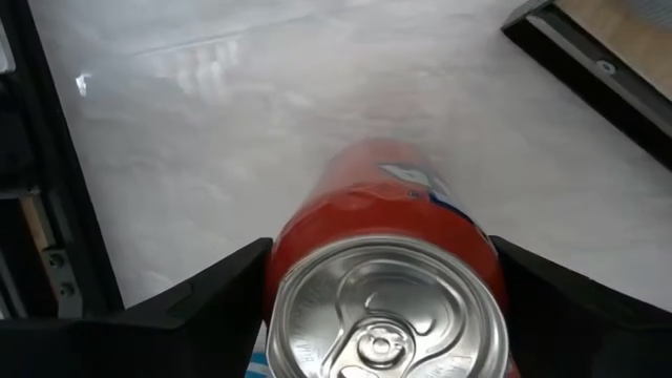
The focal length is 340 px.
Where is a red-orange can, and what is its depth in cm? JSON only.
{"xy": [385, 294], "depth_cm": 7.5}
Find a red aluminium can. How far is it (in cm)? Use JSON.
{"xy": [370, 205], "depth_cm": 7.8}
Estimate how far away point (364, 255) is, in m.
0.073
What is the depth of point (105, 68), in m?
0.193
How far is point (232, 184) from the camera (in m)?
0.202
